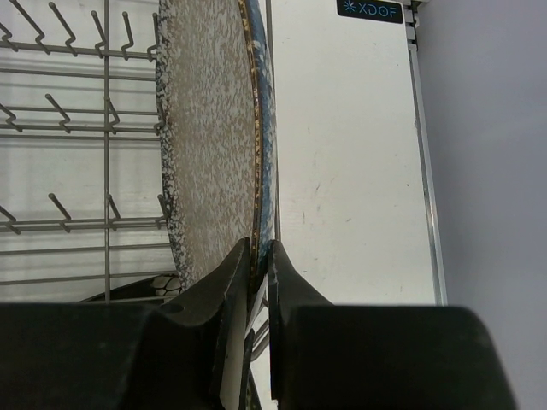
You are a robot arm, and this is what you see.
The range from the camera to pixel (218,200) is 20.0cm.
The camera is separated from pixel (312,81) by 45.9cm.
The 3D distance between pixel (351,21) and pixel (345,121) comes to 15.6cm.
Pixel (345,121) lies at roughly 46.4cm from the camera.
